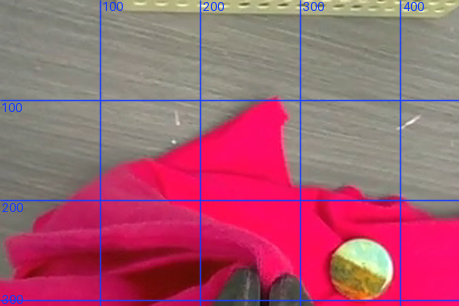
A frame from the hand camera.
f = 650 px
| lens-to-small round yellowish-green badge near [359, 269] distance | 447 millimeters |
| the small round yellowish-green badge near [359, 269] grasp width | 43 millimeters |
